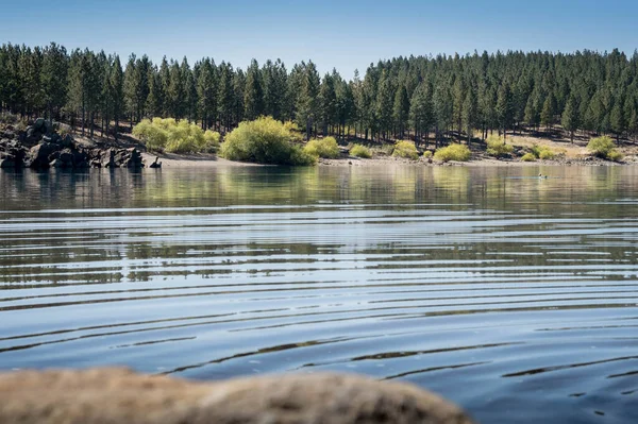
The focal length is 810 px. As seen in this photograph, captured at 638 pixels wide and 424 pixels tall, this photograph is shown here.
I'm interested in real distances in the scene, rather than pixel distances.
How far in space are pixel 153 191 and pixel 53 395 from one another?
43335 mm

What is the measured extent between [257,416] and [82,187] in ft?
161

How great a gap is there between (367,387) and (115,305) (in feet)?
31.2

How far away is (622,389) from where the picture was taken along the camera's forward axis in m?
7.31

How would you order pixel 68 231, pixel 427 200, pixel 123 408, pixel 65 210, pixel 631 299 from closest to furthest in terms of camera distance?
pixel 123 408
pixel 631 299
pixel 68 231
pixel 65 210
pixel 427 200

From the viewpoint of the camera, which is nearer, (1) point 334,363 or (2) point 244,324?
(1) point 334,363

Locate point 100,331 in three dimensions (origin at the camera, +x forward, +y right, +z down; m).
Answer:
(9.81, -2.66, 1.45)

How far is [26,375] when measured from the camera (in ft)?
8.84

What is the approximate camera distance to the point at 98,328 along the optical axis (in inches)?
392

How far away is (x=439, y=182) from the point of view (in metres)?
61.2

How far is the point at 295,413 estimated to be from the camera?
7.93ft

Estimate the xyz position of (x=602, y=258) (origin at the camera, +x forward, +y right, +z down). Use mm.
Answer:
(16891, 5937, 980)

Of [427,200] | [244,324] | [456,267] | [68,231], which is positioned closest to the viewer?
[244,324]

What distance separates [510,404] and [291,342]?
301 cm

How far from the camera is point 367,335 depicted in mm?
9516

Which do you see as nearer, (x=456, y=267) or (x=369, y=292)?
(x=369, y=292)

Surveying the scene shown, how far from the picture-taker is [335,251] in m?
18.1

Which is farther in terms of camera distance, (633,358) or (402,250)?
(402,250)

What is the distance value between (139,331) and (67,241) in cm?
1104

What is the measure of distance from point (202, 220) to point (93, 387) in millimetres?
24337

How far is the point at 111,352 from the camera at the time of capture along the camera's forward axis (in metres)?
8.73

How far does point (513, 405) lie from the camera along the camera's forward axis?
22.3ft

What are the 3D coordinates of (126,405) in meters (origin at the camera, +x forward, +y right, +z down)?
(2.44, -0.58, 0.59)
